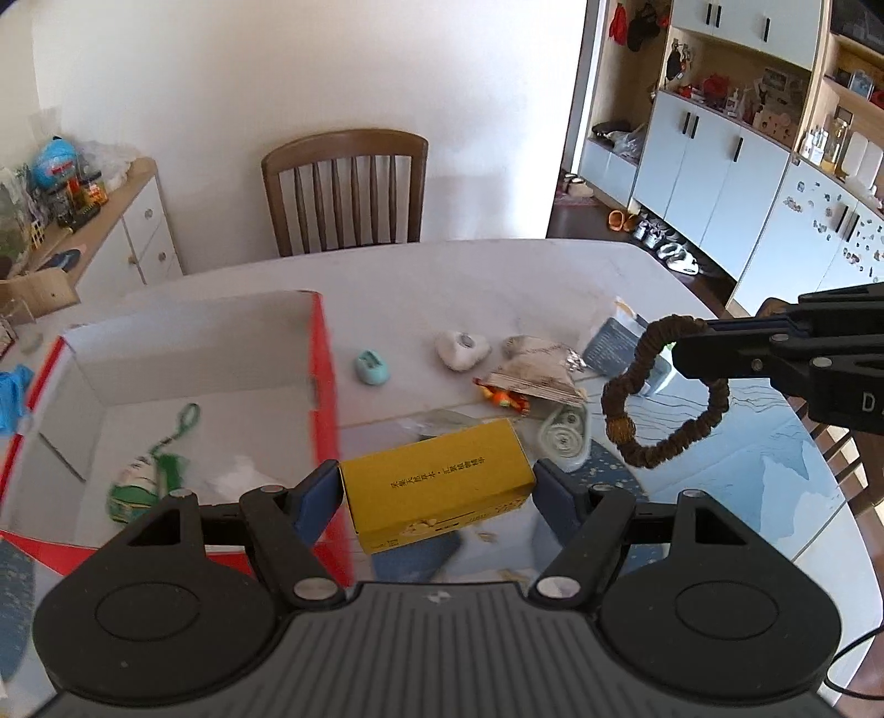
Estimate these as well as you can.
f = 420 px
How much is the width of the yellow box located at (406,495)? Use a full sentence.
The yellow box located at (406,495) measures 3.5 centimetres across.
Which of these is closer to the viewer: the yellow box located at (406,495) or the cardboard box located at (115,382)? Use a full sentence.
Checking the yellow box located at (406,495) against the cardboard box located at (115,382), the one with less depth is the yellow box.
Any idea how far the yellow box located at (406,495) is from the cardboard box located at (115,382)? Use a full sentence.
The yellow box located at (406,495) and the cardboard box located at (115,382) sit about 37.7 centimetres from each other.
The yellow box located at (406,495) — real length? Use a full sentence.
A ruler laid along the yellow box located at (406,495) would read about 6.7 centimetres.
